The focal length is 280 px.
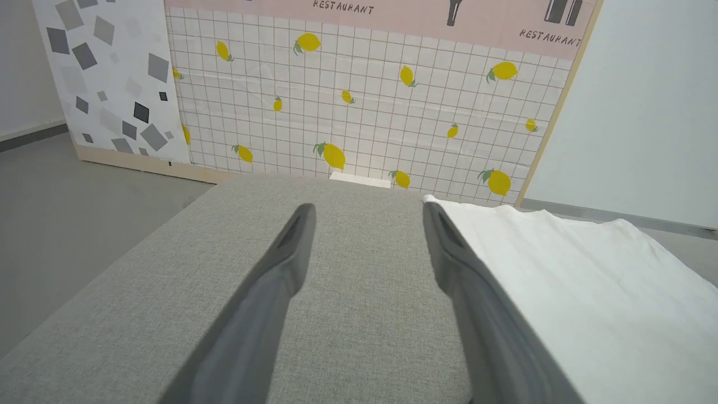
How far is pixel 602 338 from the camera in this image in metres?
0.244

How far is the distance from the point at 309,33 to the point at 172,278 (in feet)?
2.629

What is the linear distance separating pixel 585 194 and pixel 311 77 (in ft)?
3.915

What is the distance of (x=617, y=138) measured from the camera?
1.006 meters

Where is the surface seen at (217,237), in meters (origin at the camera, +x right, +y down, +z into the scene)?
(-0.170, 0.055, 0.335)

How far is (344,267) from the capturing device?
0.992ft

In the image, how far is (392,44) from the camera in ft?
2.689

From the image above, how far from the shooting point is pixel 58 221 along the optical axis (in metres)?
0.873

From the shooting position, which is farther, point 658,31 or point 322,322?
point 658,31

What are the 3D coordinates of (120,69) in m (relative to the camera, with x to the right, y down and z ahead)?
(-0.848, -0.443, 0.953)

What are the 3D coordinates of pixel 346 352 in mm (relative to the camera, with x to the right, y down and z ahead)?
(-9, 130, 221)

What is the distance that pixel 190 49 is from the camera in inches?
35.23

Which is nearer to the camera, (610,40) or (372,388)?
(372,388)

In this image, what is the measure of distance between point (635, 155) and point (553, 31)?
67.5 cm

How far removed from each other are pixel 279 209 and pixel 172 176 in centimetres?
102.5

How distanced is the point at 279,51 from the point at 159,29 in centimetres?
41.2

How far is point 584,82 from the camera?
0.938 m

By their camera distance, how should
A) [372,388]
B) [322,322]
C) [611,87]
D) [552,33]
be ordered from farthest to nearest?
[611,87] > [552,33] > [322,322] > [372,388]

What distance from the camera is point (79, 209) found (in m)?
0.938

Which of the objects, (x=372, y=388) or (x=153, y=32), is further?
(x=153, y=32)

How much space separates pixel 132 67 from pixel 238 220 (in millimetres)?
982

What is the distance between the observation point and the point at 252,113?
0.977 meters

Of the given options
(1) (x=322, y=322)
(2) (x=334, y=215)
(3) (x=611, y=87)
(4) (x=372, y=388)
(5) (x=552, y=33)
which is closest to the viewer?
(4) (x=372, y=388)
